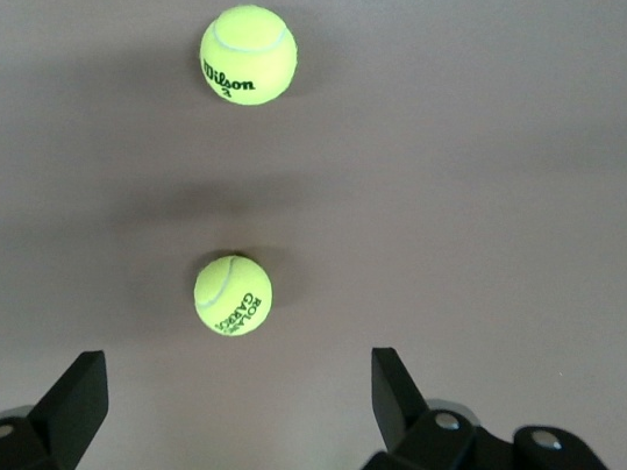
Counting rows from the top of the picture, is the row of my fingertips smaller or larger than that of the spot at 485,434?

smaller

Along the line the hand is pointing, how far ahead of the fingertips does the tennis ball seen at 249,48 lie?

143 millimeters

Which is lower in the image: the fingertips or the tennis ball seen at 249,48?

the fingertips

